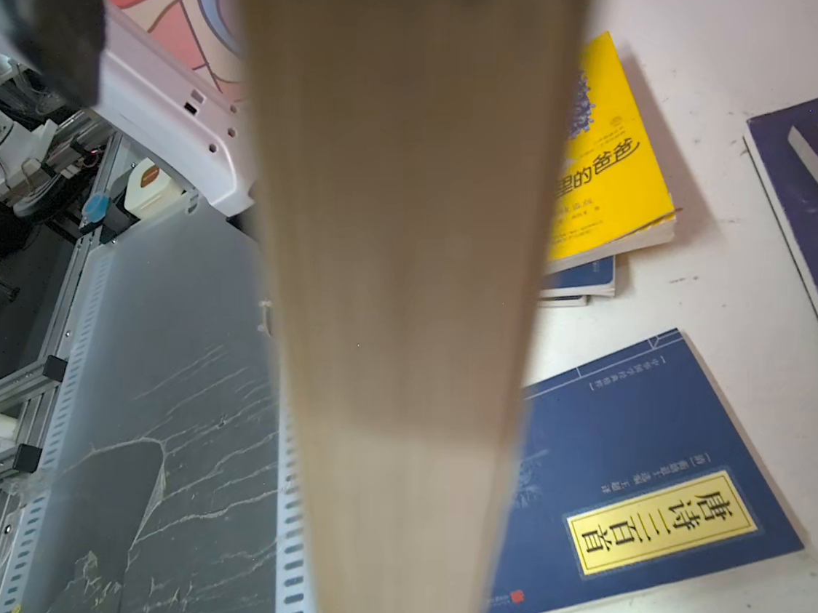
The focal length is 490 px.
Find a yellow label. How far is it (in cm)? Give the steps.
Position in the image: (656, 524)
Edge pixels: (576, 549), (740, 500)
Size in the image = √((740 − 576)² + (549 − 500)²) = 171 px
Physical size ≈ 9.5 cm
Depth = focal length × physical size / size in the image = 490 × 9.5 / 171 = 27.2 cm
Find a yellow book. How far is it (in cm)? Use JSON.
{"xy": [613, 218], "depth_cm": 34.8}
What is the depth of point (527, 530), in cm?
31.8
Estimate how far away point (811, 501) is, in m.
0.260
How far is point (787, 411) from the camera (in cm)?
28.2
